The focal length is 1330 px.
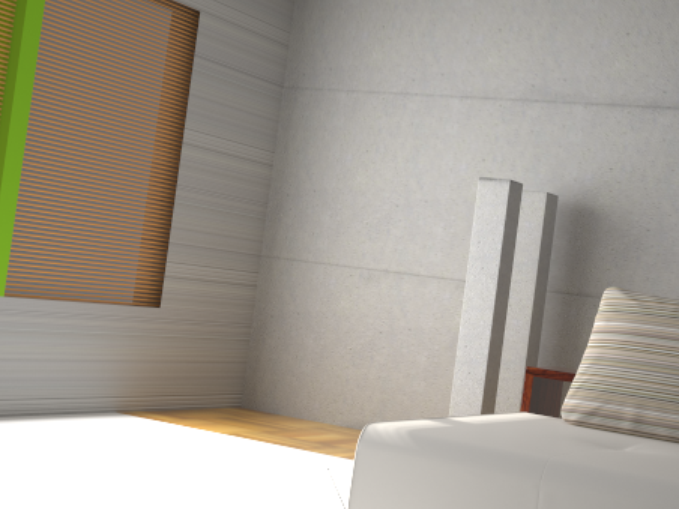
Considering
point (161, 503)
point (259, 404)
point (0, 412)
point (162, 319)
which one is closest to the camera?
point (161, 503)

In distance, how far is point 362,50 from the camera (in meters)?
9.26

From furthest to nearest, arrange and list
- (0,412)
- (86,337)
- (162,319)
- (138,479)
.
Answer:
1. (162,319)
2. (86,337)
3. (0,412)
4. (138,479)

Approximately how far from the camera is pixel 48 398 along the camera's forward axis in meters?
7.78

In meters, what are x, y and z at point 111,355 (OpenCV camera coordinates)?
(-1.39, 0.62, 8.22)

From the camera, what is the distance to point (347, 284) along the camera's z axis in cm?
916

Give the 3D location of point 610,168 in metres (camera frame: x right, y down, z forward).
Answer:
(1.71, -0.54, 8.29)

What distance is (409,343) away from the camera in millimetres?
8890

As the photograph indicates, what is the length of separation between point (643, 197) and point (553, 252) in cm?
68

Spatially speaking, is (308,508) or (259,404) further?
(259,404)

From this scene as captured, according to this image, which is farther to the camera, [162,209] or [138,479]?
[162,209]

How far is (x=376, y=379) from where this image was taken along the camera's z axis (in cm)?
900

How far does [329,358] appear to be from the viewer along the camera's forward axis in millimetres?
9183

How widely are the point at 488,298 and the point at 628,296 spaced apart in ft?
6.39

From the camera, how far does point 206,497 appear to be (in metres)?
5.70

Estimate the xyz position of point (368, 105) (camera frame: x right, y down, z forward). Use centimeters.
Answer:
(21, -103, 919)

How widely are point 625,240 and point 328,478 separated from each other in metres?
2.68

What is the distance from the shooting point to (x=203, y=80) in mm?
8733

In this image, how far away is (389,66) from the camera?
9.14 m

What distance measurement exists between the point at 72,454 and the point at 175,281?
2382mm

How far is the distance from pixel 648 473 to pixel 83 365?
4630 mm

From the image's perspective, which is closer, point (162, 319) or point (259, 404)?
point (162, 319)

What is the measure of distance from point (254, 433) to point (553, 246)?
222 centimetres
